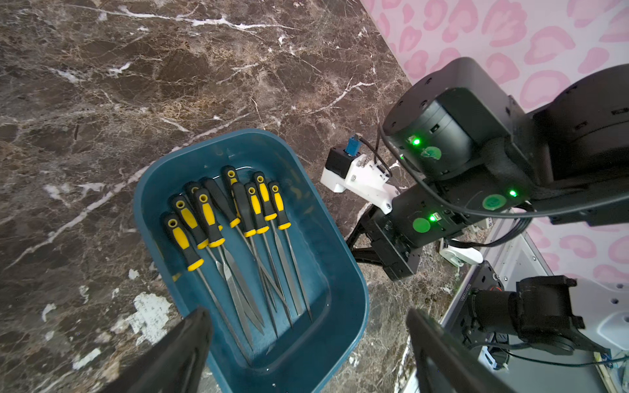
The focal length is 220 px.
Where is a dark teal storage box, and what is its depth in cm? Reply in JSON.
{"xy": [295, 362], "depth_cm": 24.8}
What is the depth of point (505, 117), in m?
0.14
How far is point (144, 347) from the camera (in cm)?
20.8
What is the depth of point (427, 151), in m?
0.16
